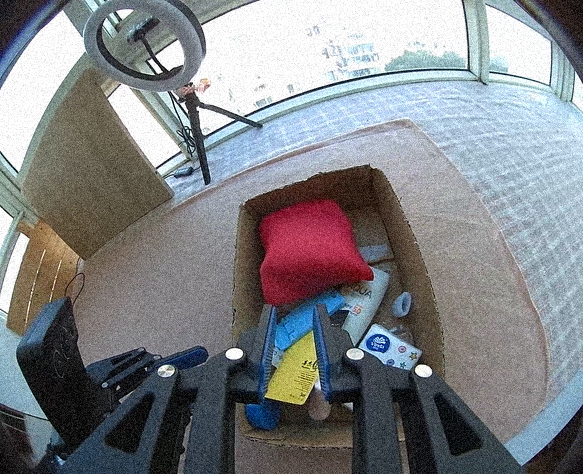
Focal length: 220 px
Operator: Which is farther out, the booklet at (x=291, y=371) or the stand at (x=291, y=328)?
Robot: stand
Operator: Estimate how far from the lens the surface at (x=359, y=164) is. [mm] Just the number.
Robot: 317
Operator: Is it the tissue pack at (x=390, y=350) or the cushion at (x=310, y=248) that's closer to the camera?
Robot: tissue pack
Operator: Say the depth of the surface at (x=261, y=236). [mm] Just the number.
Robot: 262
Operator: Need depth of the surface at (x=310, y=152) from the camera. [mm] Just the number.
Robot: 366
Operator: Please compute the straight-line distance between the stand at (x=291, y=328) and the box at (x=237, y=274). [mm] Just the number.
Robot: 76
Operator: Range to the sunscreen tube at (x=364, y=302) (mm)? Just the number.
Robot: 198
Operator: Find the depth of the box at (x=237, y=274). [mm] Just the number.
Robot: 222
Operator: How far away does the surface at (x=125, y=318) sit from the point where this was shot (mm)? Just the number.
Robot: 350
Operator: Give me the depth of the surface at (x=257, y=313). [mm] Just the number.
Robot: 236
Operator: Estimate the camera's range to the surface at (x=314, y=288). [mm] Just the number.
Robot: 209
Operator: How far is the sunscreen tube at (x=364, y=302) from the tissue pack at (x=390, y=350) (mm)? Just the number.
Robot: 51
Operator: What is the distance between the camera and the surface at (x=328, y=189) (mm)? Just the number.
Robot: 253
